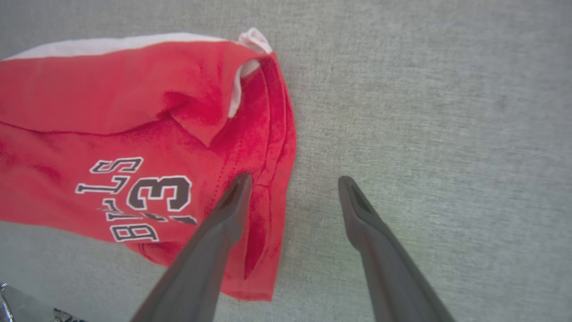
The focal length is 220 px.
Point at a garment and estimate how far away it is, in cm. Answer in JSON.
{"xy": [145, 115], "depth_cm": 11.0}
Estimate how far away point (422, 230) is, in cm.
10.6
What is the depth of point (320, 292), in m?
0.120
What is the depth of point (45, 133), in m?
0.128
